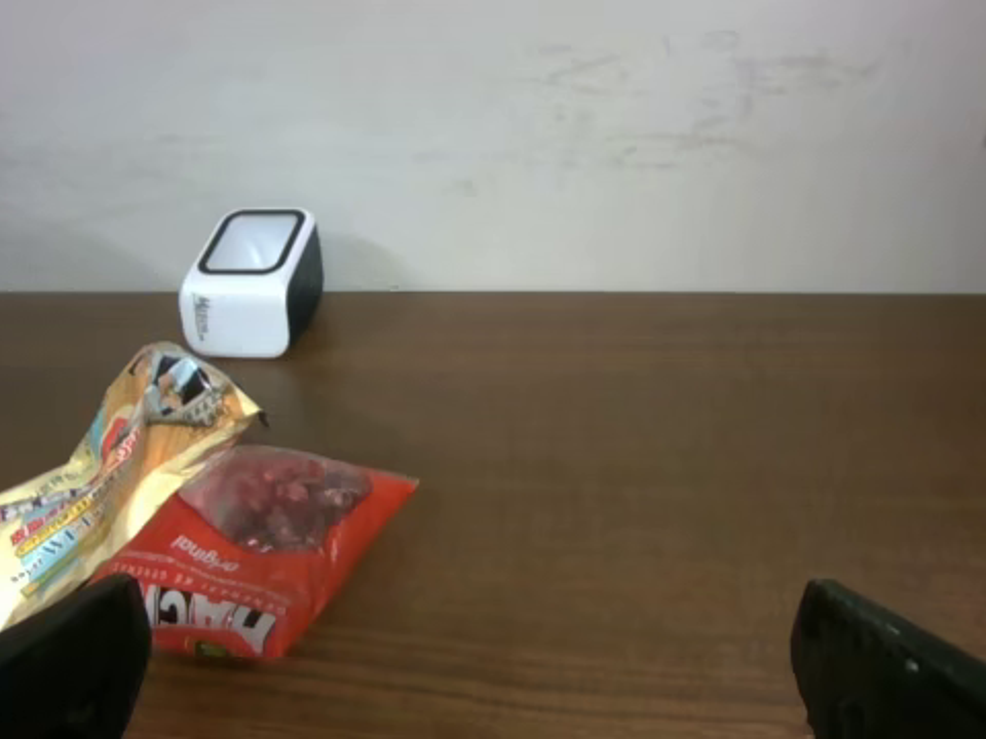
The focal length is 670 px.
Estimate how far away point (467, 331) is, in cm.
55.6
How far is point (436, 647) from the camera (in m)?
0.289
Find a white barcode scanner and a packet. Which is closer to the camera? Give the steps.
White barcode scanner: at (251, 290), depth: about 50.9 cm
Packet: at (247, 551), depth: about 27.4 cm
Depths: 27.4 < 50.9
Answer: packet
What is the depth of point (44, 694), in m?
0.073
